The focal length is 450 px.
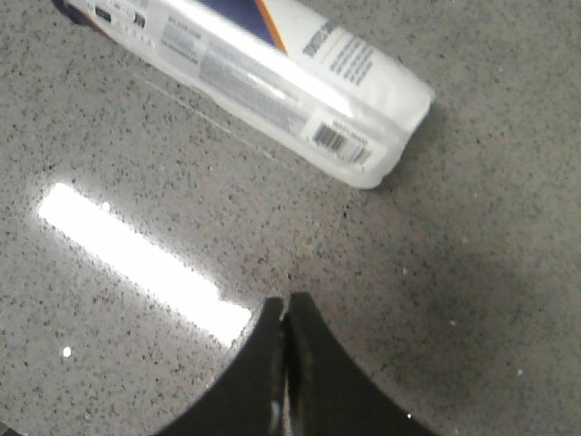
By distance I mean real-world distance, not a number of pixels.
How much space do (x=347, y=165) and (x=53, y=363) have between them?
0.221m

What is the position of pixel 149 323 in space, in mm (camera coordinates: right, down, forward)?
(-88, 74, 287)

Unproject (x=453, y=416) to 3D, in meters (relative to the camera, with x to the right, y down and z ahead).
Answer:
(0.105, 0.133, 0.287)

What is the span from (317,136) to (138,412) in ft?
0.669

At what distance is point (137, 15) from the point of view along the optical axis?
240mm

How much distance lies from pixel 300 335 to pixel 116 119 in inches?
9.87

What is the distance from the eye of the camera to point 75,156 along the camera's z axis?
0.968 ft

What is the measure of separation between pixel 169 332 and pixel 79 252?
0.078 meters

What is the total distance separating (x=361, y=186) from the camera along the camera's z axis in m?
0.265

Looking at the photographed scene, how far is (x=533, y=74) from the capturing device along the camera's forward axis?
0.306m

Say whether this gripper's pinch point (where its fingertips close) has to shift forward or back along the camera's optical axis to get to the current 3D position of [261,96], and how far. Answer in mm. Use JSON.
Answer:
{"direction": "forward", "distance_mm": 124}

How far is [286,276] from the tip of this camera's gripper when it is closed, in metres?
0.176

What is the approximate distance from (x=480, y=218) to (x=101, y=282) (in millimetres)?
251

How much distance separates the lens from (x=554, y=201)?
0.299 m

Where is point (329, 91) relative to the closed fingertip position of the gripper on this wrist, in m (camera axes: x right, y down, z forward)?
(0.019, -0.091, 0.112)

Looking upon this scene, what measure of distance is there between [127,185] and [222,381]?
0.794 feet

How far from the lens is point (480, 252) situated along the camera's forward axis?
0.970ft

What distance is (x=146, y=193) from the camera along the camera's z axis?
11.57 inches

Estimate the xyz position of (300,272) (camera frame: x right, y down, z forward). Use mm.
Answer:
(9, 43, 292)

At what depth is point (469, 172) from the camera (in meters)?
0.300

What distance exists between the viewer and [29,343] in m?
0.285

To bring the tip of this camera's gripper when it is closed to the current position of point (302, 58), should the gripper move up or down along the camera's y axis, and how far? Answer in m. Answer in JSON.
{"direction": "up", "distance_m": 0.108}
